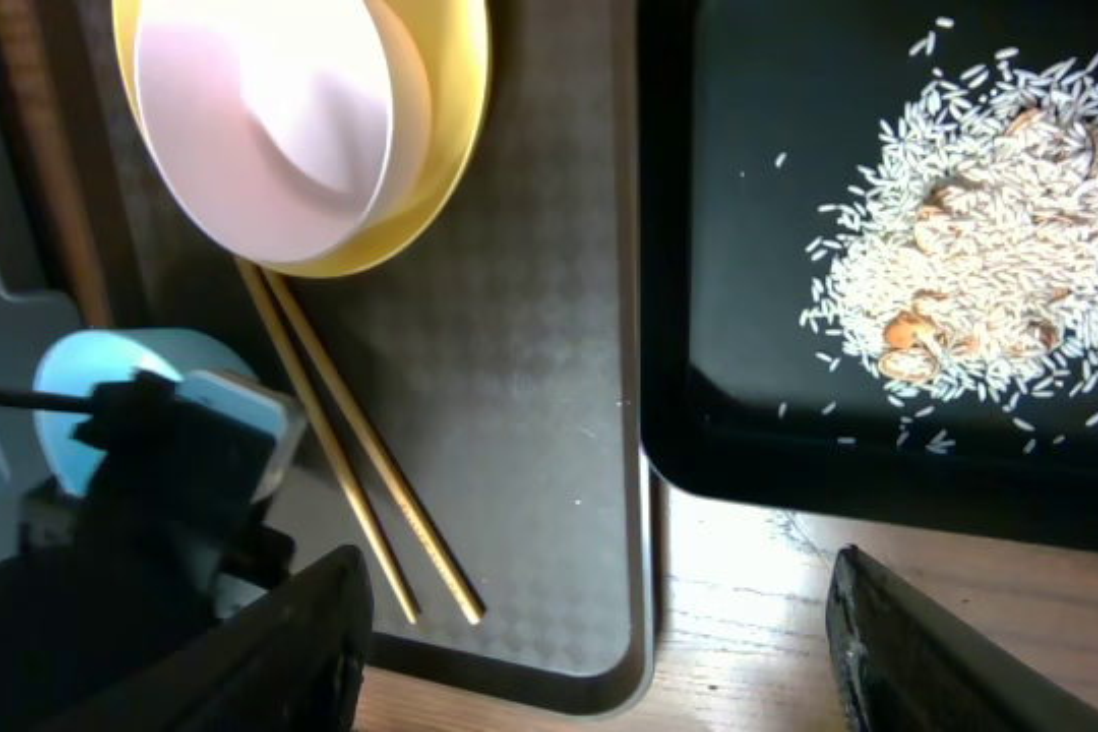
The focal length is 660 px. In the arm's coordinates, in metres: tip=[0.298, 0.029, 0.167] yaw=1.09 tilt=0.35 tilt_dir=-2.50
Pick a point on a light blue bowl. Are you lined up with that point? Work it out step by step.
Light blue bowl: at (94, 356)
Where the gripper would land: (737, 333)
Error right in the image ≈ -0.290 m
Error up in the image ≈ -0.023 m
Image right, in the arm's axes = (cos(yaw), sin(yaw)) = (cos(1.09), sin(1.09)) = (0.462, 0.887)
Image up, in the arm's axes = (-sin(yaw), cos(yaw)) = (-0.887, 0.462)
Move = error right × image right + error up × image up = -0.290 × (0.462, 0.887) + (-0.023) × (-0.887, 0.462) = (-0.114, -0.268) m
Target = tip + move = (0.298, 0.029) + (-0.114, -0.268) = (0.184, -0.239) m
Length of the move = √((-0.114)² + (-0.268)²) = 0.291 m
Lined up (within 0.02 m)? 0.291 ≥ 0.02, so no
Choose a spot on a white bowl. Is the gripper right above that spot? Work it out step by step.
White bowl: at (283, 90)
Where the gripper would land: (737, 333)
Error right in the image ≈ -0.201 m
Error up in the image ≈ 0.095 m
Image right, in the arm's axes = (cos(yaw), sin(yaw)) = (cos(1.09), sin(1.09)) = (0.462, 0.887)
Image up, in the arm's axes = (-sin(yaw), cos(yaw)) = (-0.887, 0.462)
Move = error right × image right + error up × image up = -0.201 × (0.462, 0.887) + 0.095 × (-0.887, 0.462) = (-0.177, -0.134) m
Target = tip + move = (0.298, 0.029) + (-0.177, -0.134) = (0.121, -0.105) m
Length of the move = √((-0.177)² + (-0.134)²) = 0.222 m
Lined up (within 0.02 m)? 0.222 ≥ 0.02, so no
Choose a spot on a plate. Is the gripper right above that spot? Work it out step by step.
Plate: at (460, 64)
Where the gripper would land: (737, 333)
Error right in the image ≈ -0.108 m
Error up in the image ≈ 0.099 m
Image right, in the arm's axes = (cos(yaw), sin(yaw)) = (cos(1.09), sin(1.09)) = (0.462, 0.887)
Image up, in the arm's axes = (-sin(yaw), cos(yaw)) = (-0.887, 0.462)
Move = error right × image right + error up × image up = -0.108 × (0.462, 0.887) + 0.099 × (-0.887, 0.462) = (-0.138, -0.050) m
Target = tip + move = (0.298, 0.029) + (-0.138, -0.050) = (0.160, -0.021) m
Length of the move = √((-0.138)² + (-0.050)²) = 0.147 m
Lined up (within 0.02 m)? 0.147 ≥ 0.02, so no
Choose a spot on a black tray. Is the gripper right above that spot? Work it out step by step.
Black tray: at (771, 74)
Where the gripper would land: (737, 333)
Error right in the image ≈ 0.007 m
Error up in the image ≈ 0.093 m
Image right, in the arm's axes = (cos(yaw), sin(yaw)) = (cos(1.09), sin(1.09)) = (0.462, 0.887)
Image up, in the arm's axes = (-sin(yaw), cos(yaw)) = (-0.887, 0.462)
Move = error right × image right + error up × image up = 0.007 × (0.462, 0.887) + 0.093 × (-0.887, 0.462) = (-0.079, 0.049) m
Target = tip + move = (0.298, 0.029) + (-0.079, 0.049) = (0.219, 0.078) m
Length of the move = √((-0.079)² + 0.049²) = 0.093 m
Lined up (within 0.02 m)? 0.093 ≥ 0.02, so no
